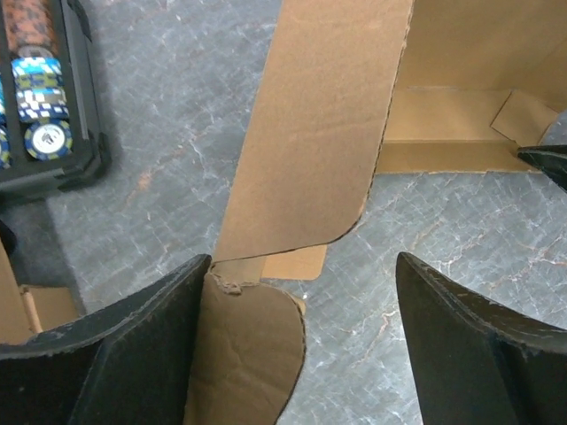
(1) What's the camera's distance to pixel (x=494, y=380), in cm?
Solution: 6.7 cm
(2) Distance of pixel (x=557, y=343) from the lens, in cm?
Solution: 5.9 cm
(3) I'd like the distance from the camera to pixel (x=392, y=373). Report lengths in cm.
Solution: 35.9 cm
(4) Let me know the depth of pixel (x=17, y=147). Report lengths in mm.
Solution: 349 mm
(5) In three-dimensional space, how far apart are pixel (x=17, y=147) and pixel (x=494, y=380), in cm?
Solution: 40.2 cm
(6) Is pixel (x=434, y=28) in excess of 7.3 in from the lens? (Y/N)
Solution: Y
